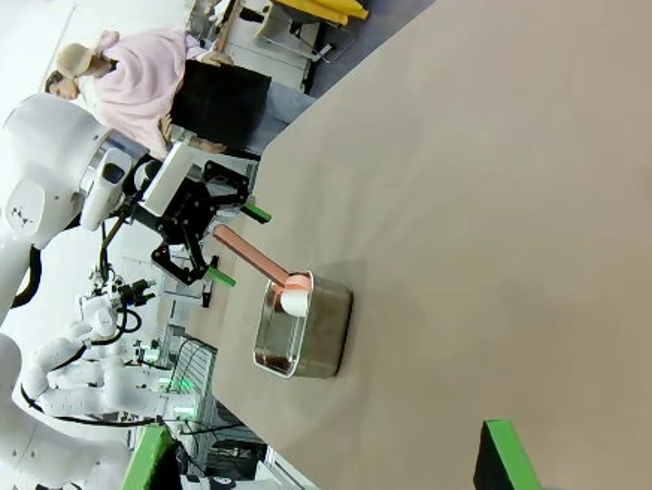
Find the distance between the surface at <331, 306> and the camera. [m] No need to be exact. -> ~0.60 metres
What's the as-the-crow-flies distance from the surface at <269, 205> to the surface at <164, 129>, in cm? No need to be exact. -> ~129 centimetres
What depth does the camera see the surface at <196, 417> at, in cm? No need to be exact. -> ~210 centimetres
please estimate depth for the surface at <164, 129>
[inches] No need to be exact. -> ~86 inches
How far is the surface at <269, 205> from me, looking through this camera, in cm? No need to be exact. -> ~109 centimetres
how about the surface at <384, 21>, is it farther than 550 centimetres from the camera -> no
